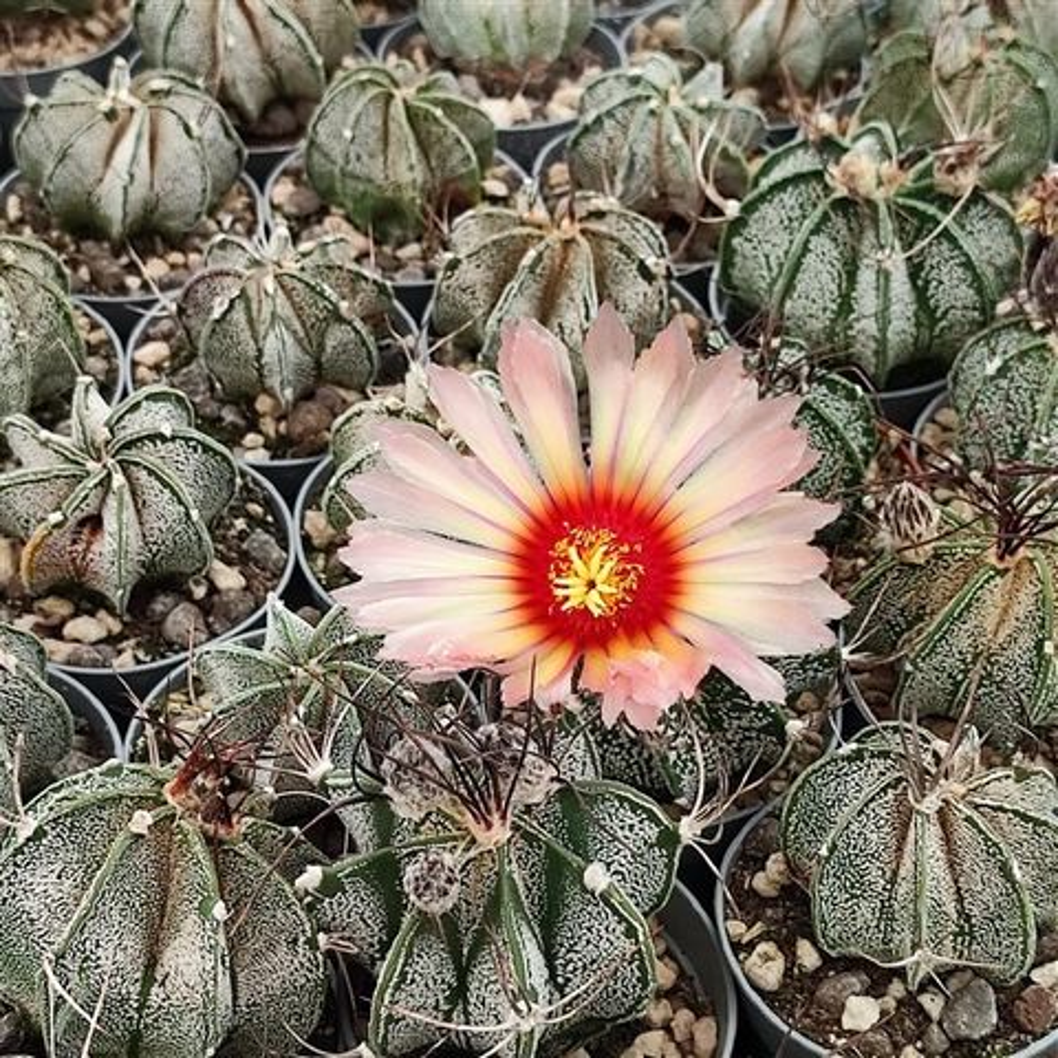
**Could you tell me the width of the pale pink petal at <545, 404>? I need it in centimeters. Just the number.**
1.1

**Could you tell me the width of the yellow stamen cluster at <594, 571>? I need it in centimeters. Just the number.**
1.5

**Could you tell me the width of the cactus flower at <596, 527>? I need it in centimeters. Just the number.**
8.1

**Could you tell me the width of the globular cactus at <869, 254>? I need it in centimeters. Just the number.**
5.9

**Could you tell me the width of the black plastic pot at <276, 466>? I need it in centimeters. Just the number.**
6.1

